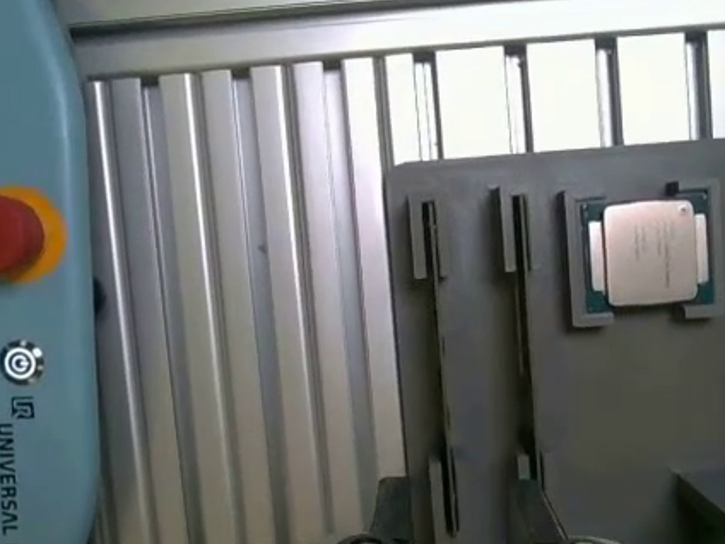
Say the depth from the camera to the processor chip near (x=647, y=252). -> 27.2 cm
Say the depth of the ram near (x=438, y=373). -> 29.3 cm
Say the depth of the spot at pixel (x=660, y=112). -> 29.3 cm
